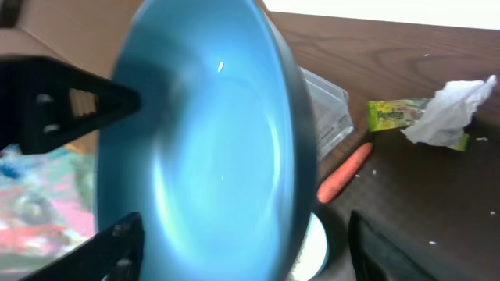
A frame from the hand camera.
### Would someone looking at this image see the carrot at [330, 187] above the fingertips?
Yes.

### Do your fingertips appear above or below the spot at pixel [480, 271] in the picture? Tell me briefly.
In the picture, the fingertips are above the spot at pixel [480, 271].

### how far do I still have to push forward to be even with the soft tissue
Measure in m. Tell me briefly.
Around 0.273 m forward.

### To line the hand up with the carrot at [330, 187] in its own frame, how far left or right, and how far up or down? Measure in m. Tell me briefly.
Shift 0.139 m right and 0.181 m down.

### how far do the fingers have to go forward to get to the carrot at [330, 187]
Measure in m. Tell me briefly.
The carrot at [330, 187]: 0.285 m.

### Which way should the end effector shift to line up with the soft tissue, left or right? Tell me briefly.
right

